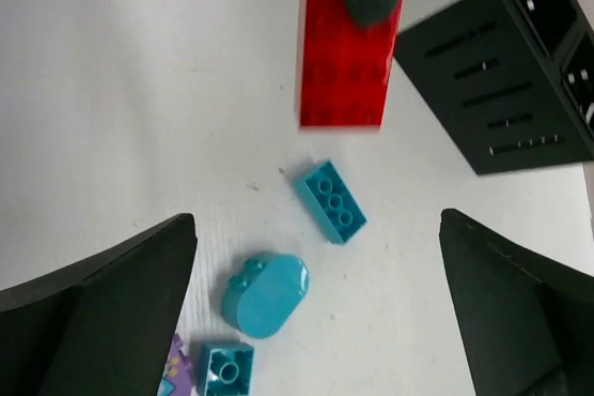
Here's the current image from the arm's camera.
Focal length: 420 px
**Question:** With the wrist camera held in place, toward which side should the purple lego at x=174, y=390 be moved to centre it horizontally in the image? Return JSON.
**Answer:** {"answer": "right"}

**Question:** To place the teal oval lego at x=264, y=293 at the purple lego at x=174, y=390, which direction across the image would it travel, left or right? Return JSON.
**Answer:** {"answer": "left"}

